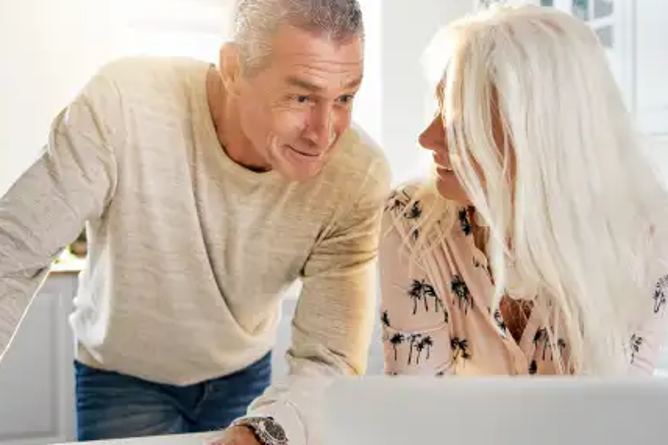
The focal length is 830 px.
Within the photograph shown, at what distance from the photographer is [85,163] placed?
1206mm

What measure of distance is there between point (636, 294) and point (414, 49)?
10.8ft

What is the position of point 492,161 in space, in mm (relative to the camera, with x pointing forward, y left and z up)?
(1086, -208, 80)

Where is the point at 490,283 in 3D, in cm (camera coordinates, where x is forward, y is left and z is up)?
(120, -23, -9)

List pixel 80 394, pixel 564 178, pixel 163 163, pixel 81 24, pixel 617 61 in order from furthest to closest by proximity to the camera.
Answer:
pixel 81 24 > pixel 617 61 > pixel 80 394 > pixel 163 163 > pixel 564 178

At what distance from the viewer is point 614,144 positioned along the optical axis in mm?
1103

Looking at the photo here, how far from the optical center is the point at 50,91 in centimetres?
386

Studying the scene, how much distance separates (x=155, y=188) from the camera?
1.29 m

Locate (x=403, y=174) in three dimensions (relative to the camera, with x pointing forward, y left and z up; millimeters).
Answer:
(4313, -363, 253)

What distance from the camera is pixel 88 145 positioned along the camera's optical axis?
1215mm

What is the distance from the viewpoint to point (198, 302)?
1354 mm

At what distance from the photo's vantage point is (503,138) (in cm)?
111

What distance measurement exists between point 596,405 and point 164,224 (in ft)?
3.08

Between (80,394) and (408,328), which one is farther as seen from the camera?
(80,394)

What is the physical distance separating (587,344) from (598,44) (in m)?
0.40

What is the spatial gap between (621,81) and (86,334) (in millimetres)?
2319

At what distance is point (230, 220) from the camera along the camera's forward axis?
4.31 ft

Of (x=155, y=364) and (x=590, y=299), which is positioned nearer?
(x=590, y=299)

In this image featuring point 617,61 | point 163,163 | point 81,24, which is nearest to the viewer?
point 163,163

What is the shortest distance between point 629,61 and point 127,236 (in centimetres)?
232

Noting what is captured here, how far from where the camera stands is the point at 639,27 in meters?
2.98

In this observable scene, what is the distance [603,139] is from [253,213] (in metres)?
0.54

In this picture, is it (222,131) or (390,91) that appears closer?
(222,131)
